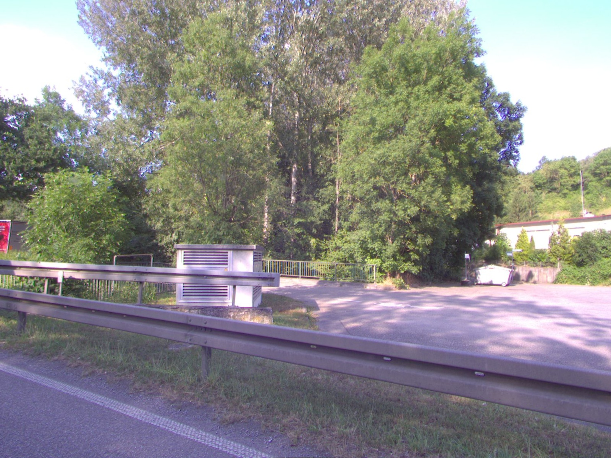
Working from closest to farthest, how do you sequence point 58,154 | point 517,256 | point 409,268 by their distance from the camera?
point 409,268
point 58,154
point 517,256

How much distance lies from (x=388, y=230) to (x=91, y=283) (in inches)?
628

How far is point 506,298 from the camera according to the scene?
56.3 ft

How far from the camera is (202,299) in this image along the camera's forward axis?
985 centimetres

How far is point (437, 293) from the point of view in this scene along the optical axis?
61.9 ft

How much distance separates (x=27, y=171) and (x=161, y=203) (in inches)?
328

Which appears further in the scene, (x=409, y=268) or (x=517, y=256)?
(x=517, y=256)

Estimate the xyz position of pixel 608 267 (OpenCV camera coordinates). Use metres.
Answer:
(29.25, 3.58, 36.04)

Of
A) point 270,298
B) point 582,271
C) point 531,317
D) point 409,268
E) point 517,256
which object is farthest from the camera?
point 517,256

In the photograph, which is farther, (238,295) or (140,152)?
(140,152)

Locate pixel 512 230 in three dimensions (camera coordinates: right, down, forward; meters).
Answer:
(32.03, 0.24, 57.99)

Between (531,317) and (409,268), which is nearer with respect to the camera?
(531,317)

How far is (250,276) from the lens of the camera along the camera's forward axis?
27.5 feet

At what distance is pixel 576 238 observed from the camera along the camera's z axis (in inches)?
1653

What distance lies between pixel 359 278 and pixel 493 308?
8.30 meters

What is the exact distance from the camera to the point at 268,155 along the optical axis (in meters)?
14.3

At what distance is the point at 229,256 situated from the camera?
9927 mm

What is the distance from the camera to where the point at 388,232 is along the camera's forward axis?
20975 millimetres

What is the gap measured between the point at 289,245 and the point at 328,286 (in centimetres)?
1077

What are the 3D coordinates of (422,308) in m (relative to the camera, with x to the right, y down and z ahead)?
(4.25, 2.78, 13.60)

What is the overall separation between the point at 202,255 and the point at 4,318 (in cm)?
425

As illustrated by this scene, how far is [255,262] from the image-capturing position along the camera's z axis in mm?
10458

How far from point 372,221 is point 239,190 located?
13235mm
